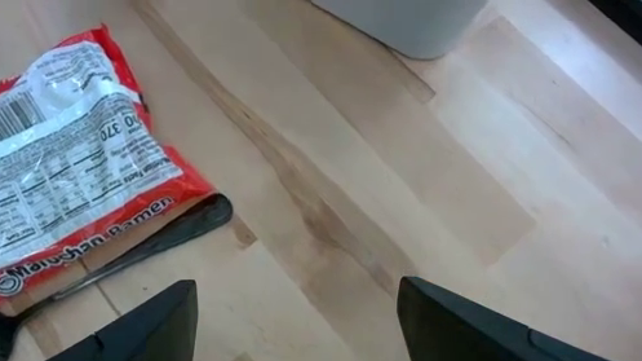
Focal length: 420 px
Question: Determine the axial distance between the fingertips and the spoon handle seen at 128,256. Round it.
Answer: 12 centimetres.

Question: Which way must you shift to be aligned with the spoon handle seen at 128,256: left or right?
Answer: Left.

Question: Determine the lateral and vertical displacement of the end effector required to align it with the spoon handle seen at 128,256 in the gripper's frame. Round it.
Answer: 9 centimetres to the left and 4 centimetres down.

